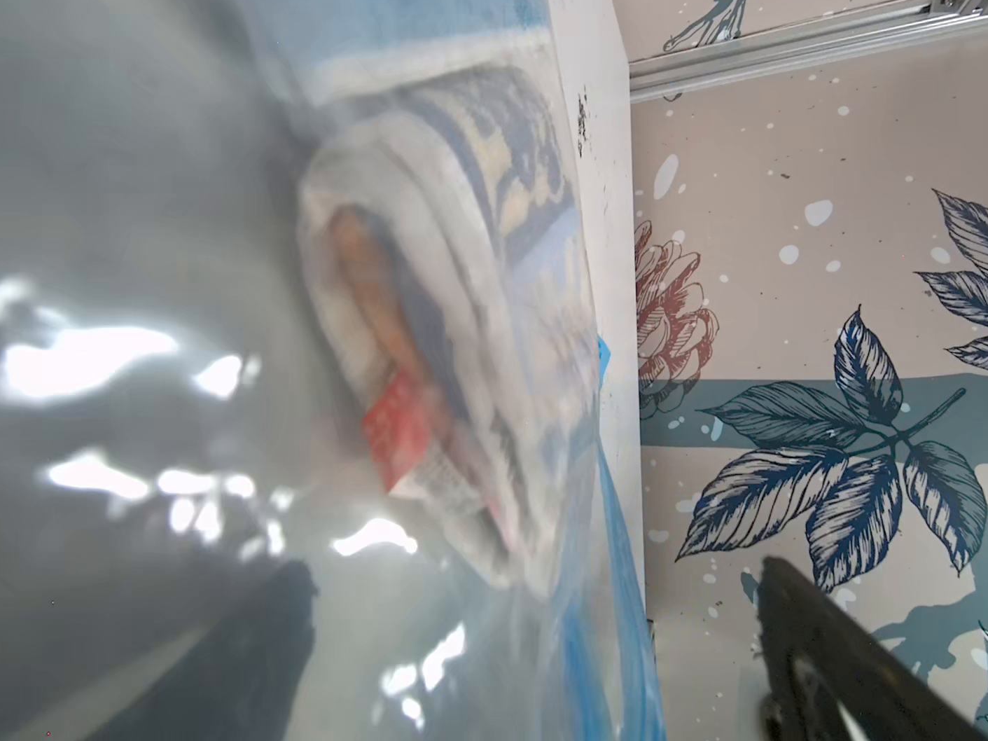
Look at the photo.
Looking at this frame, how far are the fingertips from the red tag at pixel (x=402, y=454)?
Roughly 5.6 cm.
